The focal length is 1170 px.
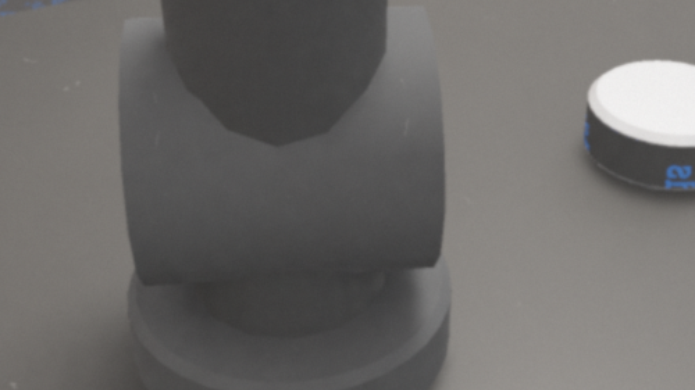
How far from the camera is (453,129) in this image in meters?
0.657

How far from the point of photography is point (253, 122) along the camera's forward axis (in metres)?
0.403

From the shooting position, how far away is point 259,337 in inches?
18.34

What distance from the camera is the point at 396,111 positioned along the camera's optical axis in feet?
1.351

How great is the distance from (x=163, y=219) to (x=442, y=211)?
0.099 meters

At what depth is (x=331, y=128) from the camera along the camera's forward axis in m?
0.410

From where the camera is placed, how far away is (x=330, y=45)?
0.386 metres

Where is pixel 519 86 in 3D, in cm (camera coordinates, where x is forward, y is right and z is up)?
(69.5, 10.2, 6.5)

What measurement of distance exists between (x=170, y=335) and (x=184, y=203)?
78 millimetres

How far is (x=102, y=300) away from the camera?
54.0cm

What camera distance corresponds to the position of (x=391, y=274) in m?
0.497

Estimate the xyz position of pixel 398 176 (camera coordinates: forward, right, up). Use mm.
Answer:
(414, 18, 6)
